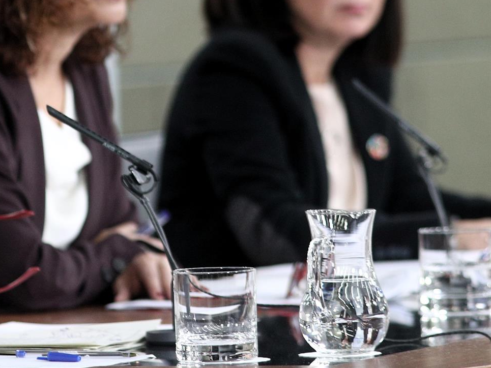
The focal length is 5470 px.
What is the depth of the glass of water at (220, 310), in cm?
501.8
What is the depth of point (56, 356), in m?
5.05
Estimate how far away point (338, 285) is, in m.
5.04
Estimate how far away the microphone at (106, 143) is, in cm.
515.4
